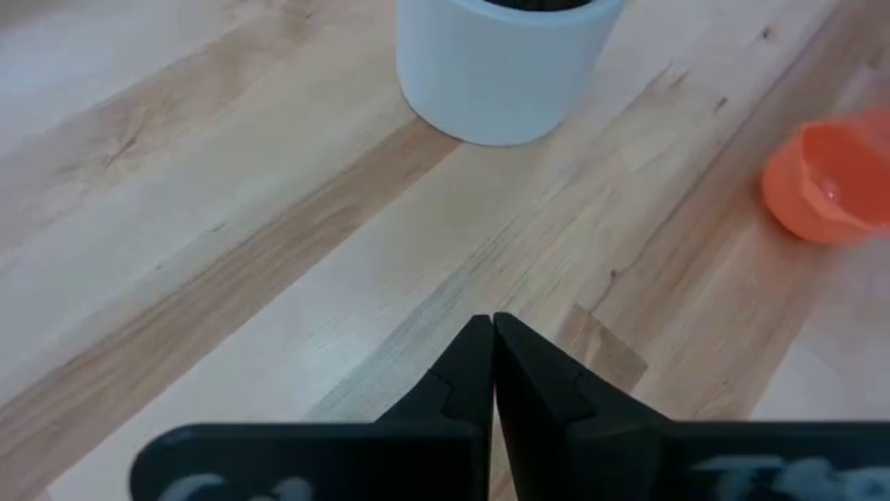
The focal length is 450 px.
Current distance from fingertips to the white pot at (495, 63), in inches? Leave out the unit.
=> 4.6
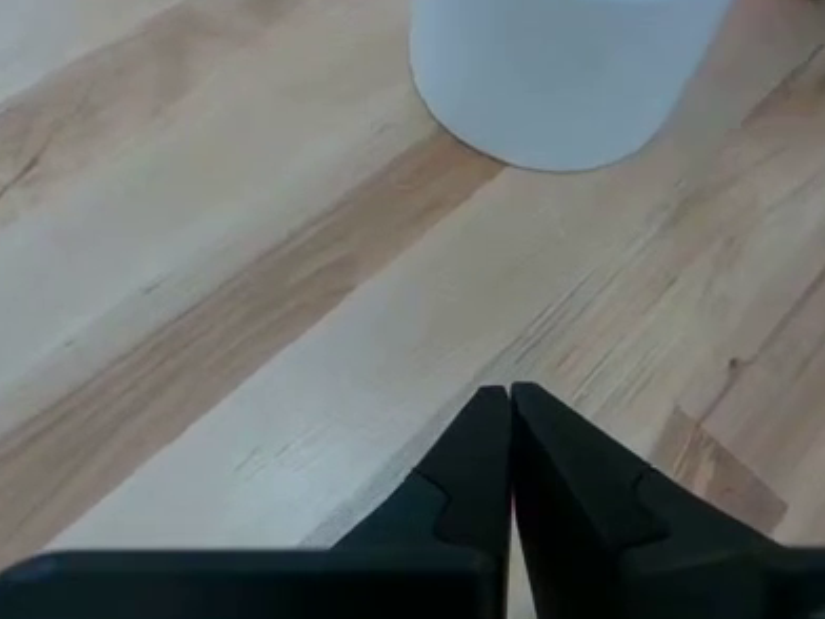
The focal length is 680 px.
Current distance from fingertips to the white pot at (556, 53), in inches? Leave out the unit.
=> 4.5
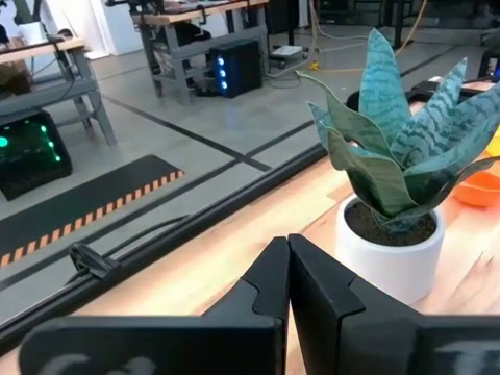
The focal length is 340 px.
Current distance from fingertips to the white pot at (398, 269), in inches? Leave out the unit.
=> 8.8
